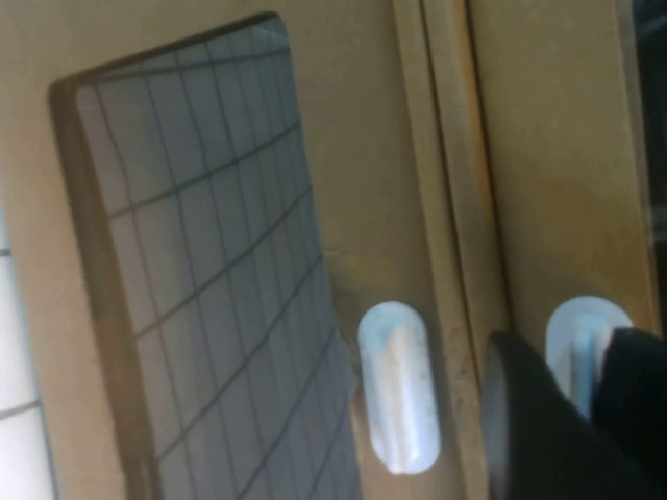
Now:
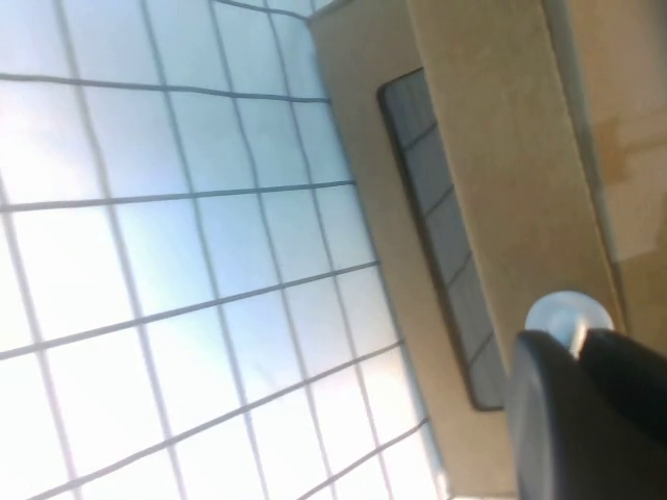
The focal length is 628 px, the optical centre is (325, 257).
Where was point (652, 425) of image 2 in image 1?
on the gripper
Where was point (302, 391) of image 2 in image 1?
out of view
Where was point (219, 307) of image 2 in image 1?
out of view
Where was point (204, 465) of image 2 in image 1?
out of view
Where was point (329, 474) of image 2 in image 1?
out of view
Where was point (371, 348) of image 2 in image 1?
out of view
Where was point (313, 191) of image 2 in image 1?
out of view
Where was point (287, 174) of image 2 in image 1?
out of view
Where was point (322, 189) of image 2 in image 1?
out of view
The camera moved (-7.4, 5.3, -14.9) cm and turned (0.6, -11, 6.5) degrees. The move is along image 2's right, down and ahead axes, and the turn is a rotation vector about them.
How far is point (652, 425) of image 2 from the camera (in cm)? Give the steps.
Match in image 1: it moves with the camera, so can't triangulate
Depth by eye ≈ 9.0 cm
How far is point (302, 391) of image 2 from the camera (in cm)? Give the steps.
Match in image 1: out of view, so can't triangulate
Depth by eye ≈ 31.6 cm
